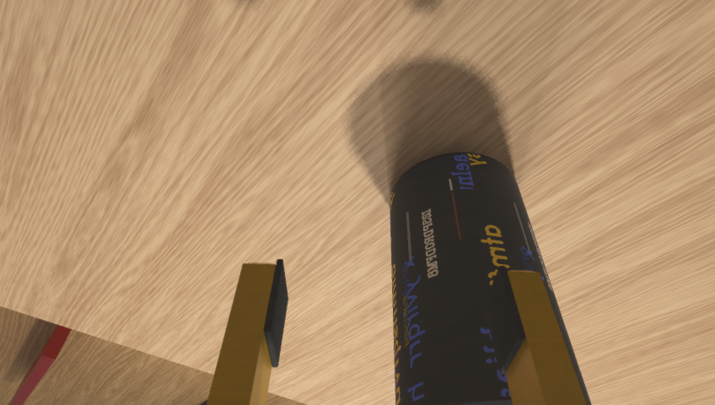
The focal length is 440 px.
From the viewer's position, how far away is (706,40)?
0.17 m

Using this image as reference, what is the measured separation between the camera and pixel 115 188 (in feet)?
0.78

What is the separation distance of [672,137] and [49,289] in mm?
389

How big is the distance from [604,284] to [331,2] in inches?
9.64

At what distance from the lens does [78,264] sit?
0.29 metres

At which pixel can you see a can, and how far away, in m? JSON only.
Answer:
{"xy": [454, 276], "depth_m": 0.160}

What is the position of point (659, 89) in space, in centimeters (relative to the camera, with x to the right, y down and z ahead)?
(12.8, -4.8, 18.5)

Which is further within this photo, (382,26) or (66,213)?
(66,213)

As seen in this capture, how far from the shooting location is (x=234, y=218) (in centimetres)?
25.0

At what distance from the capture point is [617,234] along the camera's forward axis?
0.25 meters

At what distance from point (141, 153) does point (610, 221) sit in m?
0.25

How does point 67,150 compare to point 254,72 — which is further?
point 67,150

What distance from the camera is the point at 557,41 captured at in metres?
0.17

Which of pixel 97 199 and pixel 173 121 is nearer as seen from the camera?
pixel 173 121

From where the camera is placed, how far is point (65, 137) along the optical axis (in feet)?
0.70

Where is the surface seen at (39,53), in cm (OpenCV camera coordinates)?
(-13.2, -6.2, 18.2)

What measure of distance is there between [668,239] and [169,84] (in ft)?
0.91

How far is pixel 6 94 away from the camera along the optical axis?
0.20 m
